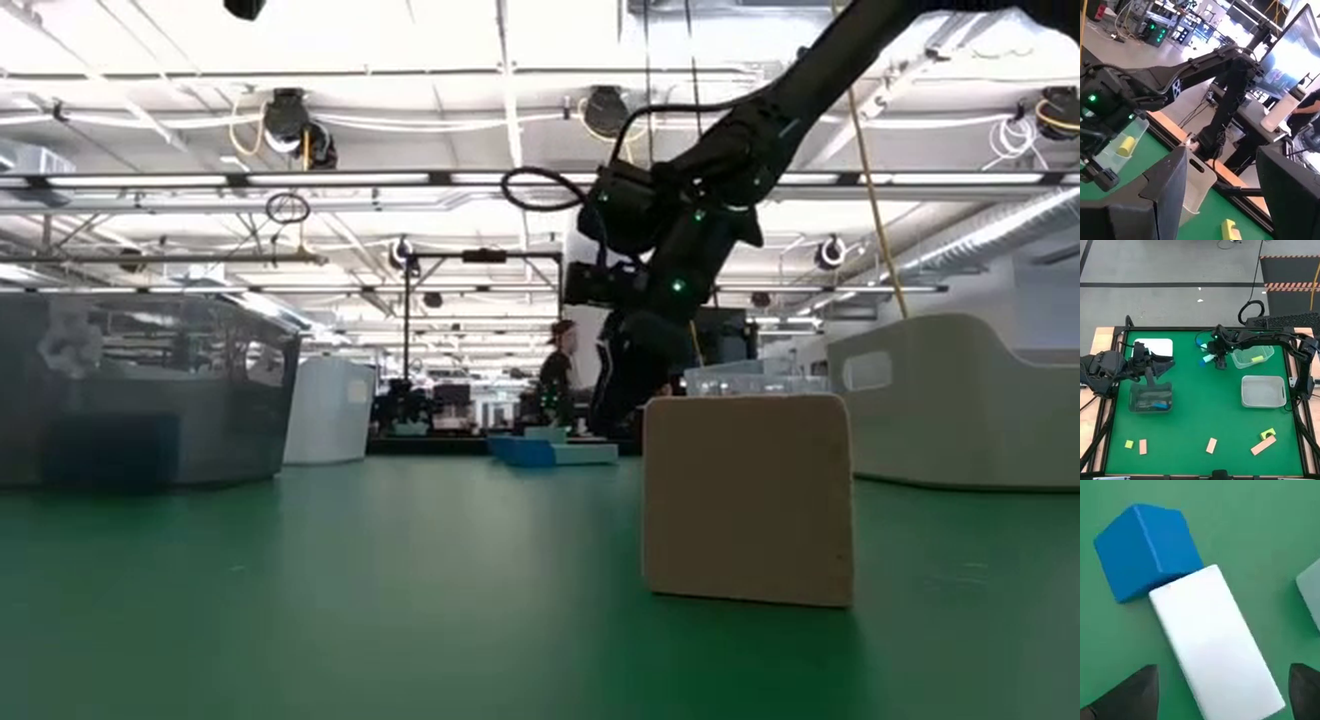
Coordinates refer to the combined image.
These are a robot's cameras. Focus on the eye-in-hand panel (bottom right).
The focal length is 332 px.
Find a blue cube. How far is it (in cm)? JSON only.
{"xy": [1147, 551], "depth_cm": 11.9}
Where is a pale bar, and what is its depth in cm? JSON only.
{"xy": [1218, 662], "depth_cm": 11.8}
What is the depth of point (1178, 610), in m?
0.120
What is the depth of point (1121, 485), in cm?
14.2
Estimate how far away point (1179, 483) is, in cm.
14.5
